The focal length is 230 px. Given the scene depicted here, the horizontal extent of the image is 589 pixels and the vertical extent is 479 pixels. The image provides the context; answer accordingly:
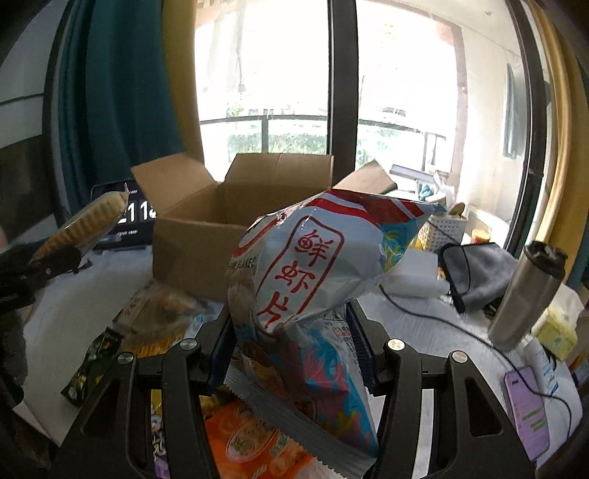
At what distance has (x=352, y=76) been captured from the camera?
44.0cm

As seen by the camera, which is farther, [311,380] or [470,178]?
[470,178]

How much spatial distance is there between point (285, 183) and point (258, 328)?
18.06 inches

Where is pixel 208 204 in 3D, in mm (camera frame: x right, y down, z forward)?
(-190, -83, 492)

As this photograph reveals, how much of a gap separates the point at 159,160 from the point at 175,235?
196 mm

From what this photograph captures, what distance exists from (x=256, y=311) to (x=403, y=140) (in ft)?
7.325

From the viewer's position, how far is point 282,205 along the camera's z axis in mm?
517

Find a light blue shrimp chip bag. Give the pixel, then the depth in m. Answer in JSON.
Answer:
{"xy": [305, 279], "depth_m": 0.079}

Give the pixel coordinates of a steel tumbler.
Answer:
(526, 294)

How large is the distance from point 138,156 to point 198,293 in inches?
16.57

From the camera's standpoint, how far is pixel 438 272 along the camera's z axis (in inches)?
14.32

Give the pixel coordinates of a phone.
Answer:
(526, 409)

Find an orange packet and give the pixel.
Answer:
(250, 438)

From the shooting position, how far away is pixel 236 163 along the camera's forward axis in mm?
557

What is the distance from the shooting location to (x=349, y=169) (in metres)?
0.549

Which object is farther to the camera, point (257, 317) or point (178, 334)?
point (178, 334)

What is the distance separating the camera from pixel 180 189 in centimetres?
40.9

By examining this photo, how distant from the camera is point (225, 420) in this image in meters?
0.162

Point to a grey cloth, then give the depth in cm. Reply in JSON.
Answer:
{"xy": [478, 272], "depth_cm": 31.5}

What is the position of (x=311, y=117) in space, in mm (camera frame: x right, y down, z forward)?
(165, -1038, 1715)

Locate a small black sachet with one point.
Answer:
(92, 364)

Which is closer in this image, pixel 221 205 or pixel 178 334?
pixel 178 334

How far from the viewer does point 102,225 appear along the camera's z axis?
0.139m
